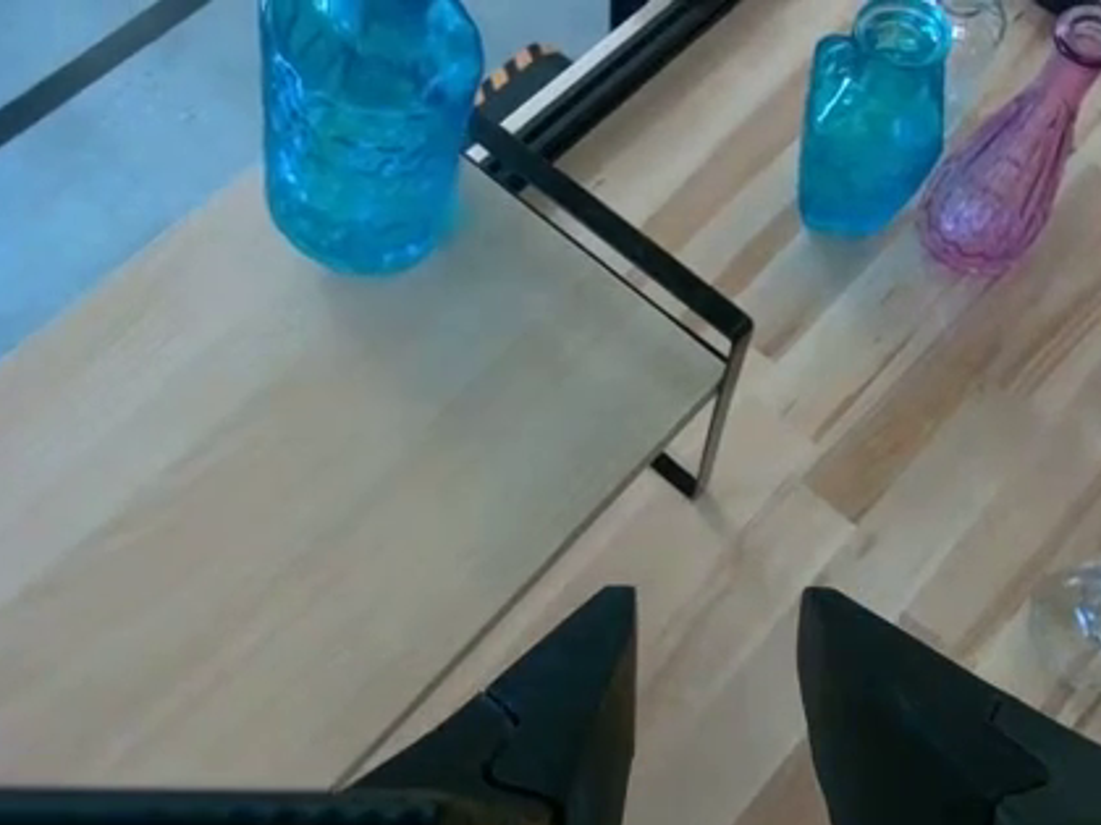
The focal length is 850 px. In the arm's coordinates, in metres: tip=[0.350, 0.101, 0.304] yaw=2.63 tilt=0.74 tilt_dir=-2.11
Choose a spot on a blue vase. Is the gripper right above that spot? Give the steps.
Blue vase: pixel (370, 61)
Spot straight below the gripper: (660, 774)
Gap right in the picture ≈ -0.092 m
Gap up in the picture ≈ 0.185 m
Picture right, in the arm's axes = (cos(yaw), sin(yaw)) = (cos(2.63), sin(2.63)) = (-0.872, 0.490)
Picture up, in the arm's axes = (-sin(yaw), cos(yaw)) = (-0.490, -0.872)
Move = gap right · picture right + gap up · picture up = -0.092 · (-0.872, 0.490) + 0.185 · (-0.490, -0.872) = (-0.010, -0.206) m
New position = tip + move = (0.350, 0.101) + (-0.010, -0.206) = (0.340, -0.105) m
Length of the move = √((-0.010)² + (-0.206)²) = 0.206 m
Lined up (within 0.02 m)? 0.206 ≥ 0.02, so no
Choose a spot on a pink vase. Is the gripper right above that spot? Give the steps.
Pink vase: pixel (989, 200)
Spot straight below the gripper: (660, 774)
Gap right in the picture ≈ 0.176 m
Gap up in the picture ≈ 0.288 m
Picture right, in the arm's axes = (cos(yaw), sin(yaw)) = (cos(2.63), sin(2.63)) = (-0.872, 0.490)
Picture up, in the arm's axes = (-sin(yaw), cos(yaw)) = (-0.490, -0.872)
Move = gap right · picture right + gap up · picture up = 0.176 · (-0.872, 0.490) + 0.288 · (-0.490, -0.872) = (-0.295, -0.165) m
New position = tip + move = (0.350, 0.101) + (-0.295, -0.165) = (0.055, -0.064) m
Length of the move = √((-0.295)² + (-0.165)²) = 0.338 m
Lined up (within 0.02 m)? 0.338 ≥ 0.02, so no
